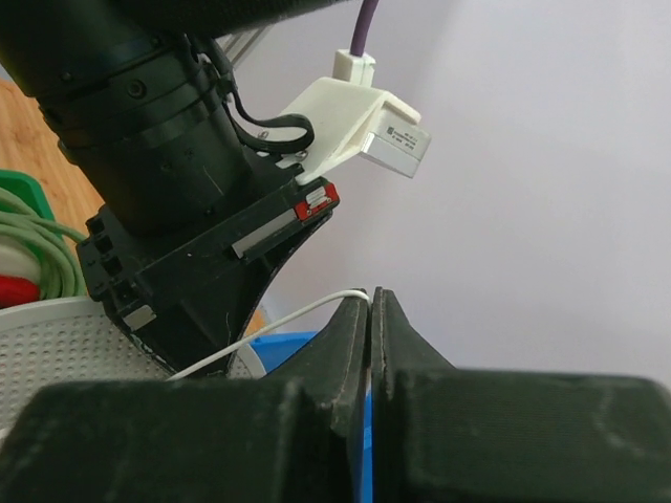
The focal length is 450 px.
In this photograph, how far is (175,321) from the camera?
19.4cm

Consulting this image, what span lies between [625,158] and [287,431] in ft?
1.934

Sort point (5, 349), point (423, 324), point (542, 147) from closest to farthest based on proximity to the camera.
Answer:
point (5, 349)
point (542, 147)
point (423, 324)

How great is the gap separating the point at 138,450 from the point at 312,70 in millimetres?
774

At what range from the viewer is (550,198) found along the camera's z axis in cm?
54.0

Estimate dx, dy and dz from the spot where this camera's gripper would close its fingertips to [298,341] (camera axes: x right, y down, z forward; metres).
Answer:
(-0.051, 0.097, 0.431)

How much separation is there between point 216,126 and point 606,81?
527 millimetres

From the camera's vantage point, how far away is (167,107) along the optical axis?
0.152 m

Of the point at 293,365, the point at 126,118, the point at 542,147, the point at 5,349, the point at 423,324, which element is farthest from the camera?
the point at 423,324

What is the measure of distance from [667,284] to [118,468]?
0.583 m

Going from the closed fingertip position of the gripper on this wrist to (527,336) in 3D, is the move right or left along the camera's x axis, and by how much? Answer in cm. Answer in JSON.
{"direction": "right", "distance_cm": 23.5}

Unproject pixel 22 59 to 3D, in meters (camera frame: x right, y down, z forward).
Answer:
(-0.091, -0.056, 0.137)

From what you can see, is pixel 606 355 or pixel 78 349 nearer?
pixel 78 349

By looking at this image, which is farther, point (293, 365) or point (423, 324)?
point (423, 324)

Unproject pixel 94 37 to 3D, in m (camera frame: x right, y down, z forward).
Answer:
(-0.069, -0.062, 0.134)

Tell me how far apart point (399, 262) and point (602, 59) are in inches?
14.14

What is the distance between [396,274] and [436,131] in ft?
0.686

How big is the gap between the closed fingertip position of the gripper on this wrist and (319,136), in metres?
0.083

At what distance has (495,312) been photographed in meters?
0.566

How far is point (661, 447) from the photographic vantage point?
0.095ft

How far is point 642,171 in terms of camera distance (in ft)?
1.604

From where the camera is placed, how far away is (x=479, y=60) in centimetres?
59.3

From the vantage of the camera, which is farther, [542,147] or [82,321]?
[542,147]

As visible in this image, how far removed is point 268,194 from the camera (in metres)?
0.174

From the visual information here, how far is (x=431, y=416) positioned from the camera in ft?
0.105

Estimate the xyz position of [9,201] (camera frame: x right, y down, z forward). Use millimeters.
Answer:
(-303, -47, 439)

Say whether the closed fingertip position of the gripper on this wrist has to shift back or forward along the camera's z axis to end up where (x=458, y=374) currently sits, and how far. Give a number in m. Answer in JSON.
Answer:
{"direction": "back", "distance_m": 0.115}
